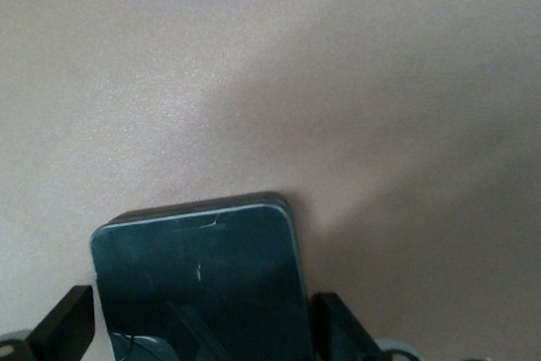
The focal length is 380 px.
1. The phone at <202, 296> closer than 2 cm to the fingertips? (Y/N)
N
